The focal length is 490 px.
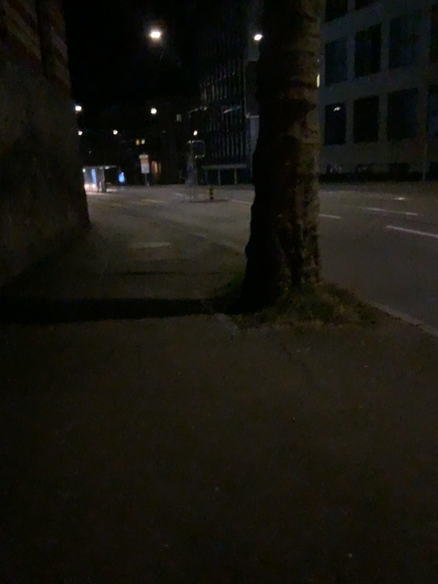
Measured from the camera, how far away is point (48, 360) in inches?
154

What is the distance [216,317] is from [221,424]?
1.99 meters

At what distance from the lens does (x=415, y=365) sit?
375cm

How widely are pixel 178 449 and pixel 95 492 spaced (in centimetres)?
51

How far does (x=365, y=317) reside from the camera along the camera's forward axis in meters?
4.69

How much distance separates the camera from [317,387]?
3355 millimetres

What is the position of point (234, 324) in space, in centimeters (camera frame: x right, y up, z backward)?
(16, -36, -461)

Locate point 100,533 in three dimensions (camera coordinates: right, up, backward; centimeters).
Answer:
(-50, -104, -206)

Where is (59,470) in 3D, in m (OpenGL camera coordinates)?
(-0.81, -0.94, -2.49)

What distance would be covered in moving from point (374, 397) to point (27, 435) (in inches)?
85.9

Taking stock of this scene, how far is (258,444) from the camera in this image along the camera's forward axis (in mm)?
2703

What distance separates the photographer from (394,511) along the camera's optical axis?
2.18 m

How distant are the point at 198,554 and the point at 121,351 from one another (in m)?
2.28

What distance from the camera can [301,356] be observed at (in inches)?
152

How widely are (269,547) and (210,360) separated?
6.37ft

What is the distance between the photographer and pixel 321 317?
4594 mm

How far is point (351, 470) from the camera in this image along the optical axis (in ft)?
8.10

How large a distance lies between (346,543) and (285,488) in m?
0.40
